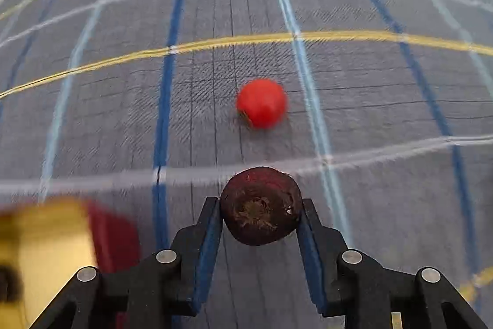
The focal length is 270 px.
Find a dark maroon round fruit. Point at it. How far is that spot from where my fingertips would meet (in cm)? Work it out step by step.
Where the fingertips would meet: pixel (257, 206), depth ≈ 13.1 cm
Dark maroon round fruit: pixel (261, 212), depth ≈ 10.5 cm
Forward = object depth − fingertip depth = 10.5 − 13.1 = -2.6 cm
Right of the fingertips ≈ 0.2 cm
Down from the fingertips ≈ -0.4 cm
Total distance = √(forward² + right² + down²) = √((-2.6)² + 0.2² + (-0.4)²) = 2.6 cm
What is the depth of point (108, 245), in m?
0.105
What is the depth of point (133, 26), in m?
0.227
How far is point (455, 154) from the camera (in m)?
0.166
